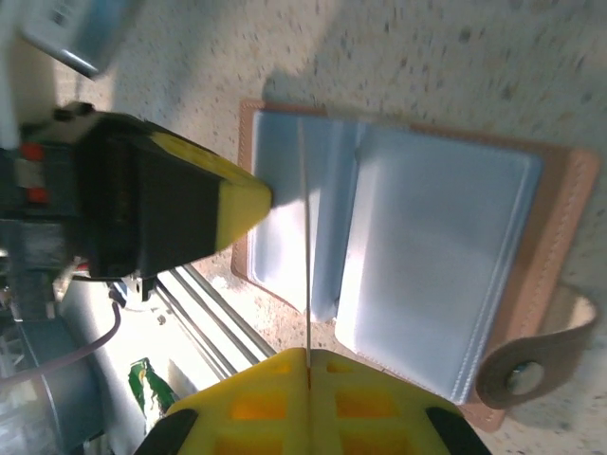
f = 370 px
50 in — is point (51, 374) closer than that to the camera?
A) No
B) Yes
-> B
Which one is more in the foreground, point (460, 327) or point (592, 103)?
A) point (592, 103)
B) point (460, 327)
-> A
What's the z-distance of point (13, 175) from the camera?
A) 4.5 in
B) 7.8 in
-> A
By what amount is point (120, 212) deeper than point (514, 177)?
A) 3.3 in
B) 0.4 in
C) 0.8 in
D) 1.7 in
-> D
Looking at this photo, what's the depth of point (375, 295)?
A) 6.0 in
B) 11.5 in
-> A
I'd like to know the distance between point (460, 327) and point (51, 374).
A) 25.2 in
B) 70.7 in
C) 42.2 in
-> A
